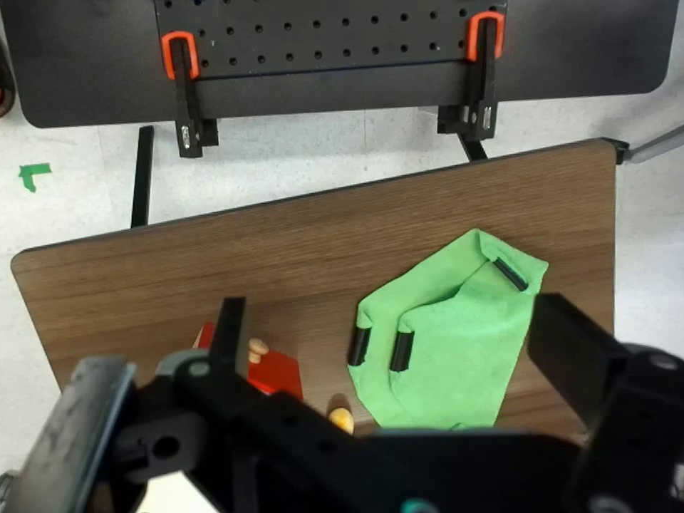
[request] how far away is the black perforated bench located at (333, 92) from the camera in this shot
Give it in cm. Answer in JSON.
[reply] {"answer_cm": 48.6}
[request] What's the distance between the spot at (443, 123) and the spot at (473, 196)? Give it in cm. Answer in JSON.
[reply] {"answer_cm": 8.0}
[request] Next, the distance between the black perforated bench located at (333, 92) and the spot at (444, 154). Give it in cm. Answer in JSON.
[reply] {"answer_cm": 74.6}
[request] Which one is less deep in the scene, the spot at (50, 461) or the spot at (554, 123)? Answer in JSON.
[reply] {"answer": "spot at (50, 461)"}
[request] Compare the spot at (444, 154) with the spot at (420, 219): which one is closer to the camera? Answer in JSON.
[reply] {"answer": "spot at (420, 219)"}
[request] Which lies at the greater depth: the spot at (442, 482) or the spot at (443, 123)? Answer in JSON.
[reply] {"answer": "spot at (443, 123)"}
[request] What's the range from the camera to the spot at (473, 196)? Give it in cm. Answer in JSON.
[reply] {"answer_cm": 54.1}
